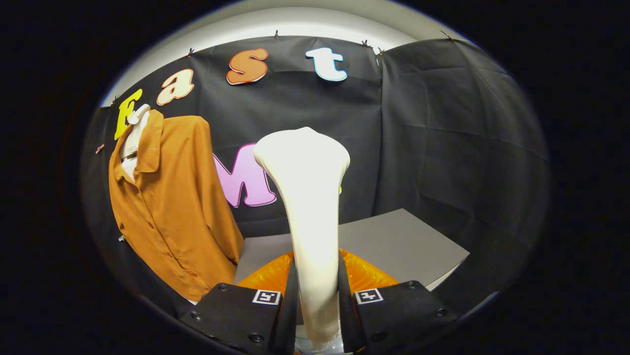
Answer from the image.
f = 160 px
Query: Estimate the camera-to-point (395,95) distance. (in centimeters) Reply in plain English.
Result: 69.9 cm from the camera.
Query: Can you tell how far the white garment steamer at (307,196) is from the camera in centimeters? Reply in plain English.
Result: Estimated at 11.6 cm.
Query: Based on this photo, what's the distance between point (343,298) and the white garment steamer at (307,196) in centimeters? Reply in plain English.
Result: That's roughly 8.2 cm.
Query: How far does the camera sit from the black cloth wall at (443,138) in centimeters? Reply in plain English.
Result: I'd estimate 56.6 cm.
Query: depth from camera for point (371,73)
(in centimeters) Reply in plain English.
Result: 68.4 cm, roughly.
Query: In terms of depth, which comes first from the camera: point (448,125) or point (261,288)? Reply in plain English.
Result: Point (261,288) is closer.
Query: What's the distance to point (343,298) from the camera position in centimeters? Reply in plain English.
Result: Around 6.6 cm.
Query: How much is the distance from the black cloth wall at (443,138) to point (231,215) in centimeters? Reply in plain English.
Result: Roughly 89.4 cm.
